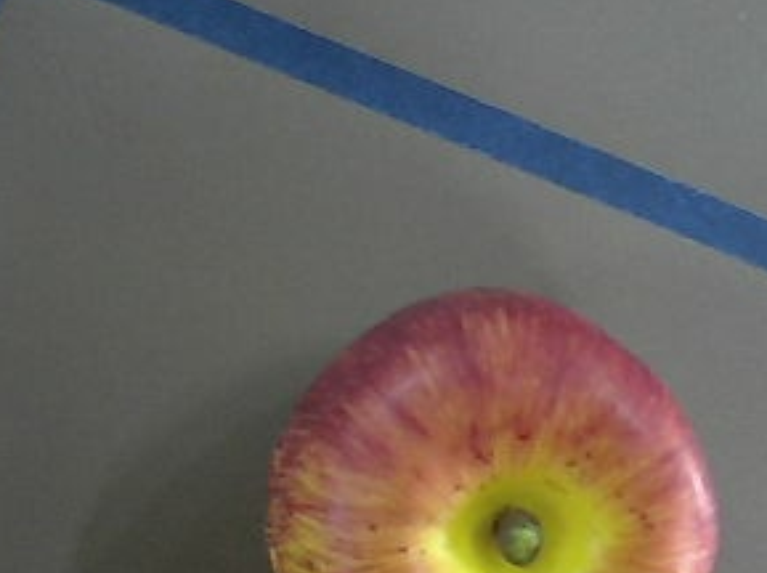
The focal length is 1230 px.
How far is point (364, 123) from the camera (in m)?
0.241
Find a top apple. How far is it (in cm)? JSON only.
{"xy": [487, 476], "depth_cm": 19.7}
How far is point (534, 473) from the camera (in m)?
0.199
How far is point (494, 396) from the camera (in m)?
0.196
